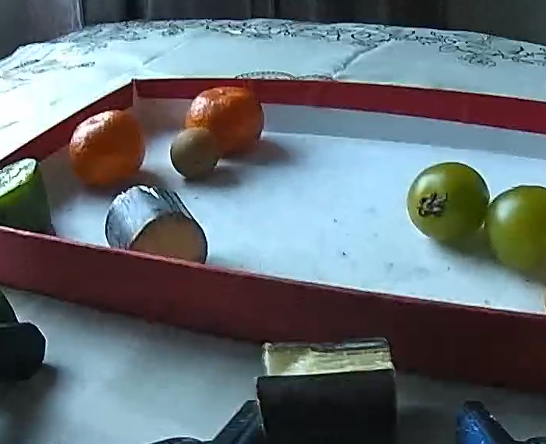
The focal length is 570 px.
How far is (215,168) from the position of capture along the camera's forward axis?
32.2cm

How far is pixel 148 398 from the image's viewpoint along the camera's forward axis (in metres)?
0.180

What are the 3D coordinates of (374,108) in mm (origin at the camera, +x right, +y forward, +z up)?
(58, 337, 68)

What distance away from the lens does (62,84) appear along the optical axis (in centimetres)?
53.1

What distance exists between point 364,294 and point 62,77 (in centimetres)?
49.2

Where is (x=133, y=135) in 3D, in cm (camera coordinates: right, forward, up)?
(-7.7, 31.3, 4.8)

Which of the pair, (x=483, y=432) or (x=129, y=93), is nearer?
(x=483, y=432)

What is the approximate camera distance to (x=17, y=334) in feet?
0.612

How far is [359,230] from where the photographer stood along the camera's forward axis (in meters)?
0.259

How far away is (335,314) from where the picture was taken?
0.570ft

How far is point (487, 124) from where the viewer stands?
1.033ft

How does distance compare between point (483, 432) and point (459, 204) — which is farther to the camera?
point (459, 204)

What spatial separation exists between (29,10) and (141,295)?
88.9 centimetres

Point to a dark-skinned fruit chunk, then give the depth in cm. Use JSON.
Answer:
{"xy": [327, 409], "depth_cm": 12.5}

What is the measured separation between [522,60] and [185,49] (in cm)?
33.9

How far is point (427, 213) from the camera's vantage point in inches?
9.16

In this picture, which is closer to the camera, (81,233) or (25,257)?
(25,257)

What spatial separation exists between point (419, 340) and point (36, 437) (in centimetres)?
12.5
